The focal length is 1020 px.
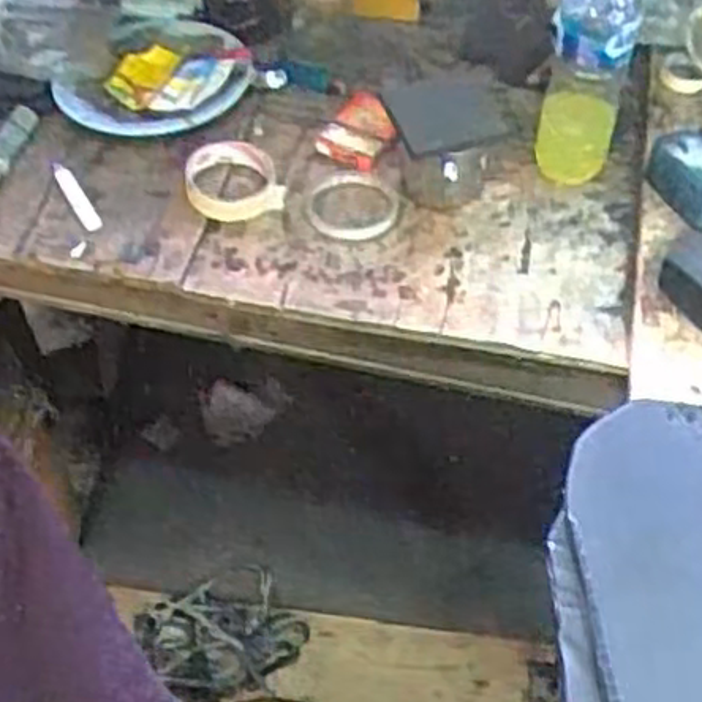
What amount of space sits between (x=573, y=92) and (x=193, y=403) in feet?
3.124

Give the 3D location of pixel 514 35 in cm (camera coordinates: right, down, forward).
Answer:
(17.7, -34.0, 111.8)

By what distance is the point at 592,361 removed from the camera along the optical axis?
2.835ft

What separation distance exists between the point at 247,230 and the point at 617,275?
1.086 feet

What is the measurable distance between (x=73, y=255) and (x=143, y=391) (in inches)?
31.88

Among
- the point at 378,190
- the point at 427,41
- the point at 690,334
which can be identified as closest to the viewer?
the point at 690,334

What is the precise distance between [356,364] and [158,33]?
41.8cm

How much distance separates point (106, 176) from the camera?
0.955 meters

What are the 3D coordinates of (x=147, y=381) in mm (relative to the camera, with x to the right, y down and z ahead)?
(-334, 51, 1678)

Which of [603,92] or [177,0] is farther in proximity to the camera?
[177,0]

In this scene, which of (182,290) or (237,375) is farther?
(237,375)

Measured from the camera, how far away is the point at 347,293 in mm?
884

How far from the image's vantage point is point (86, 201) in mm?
921

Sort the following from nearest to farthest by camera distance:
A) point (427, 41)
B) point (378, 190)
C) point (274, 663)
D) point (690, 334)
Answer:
point (690, 334) < point (378, 190) < point (427, 41) < point (274, 663)

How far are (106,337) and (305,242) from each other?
0.831 metres

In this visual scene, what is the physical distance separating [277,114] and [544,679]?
970 millimetres

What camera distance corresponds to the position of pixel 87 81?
3.364ft

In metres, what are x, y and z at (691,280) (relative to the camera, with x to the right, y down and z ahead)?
(0.273, -0.056, 0.828)

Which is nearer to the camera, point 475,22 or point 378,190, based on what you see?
point 378,190

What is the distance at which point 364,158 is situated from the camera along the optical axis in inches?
38.27

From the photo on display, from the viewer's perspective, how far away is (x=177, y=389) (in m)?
1.693

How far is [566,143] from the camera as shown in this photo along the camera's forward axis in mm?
957

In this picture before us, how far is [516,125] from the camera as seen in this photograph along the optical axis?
3.472 ft
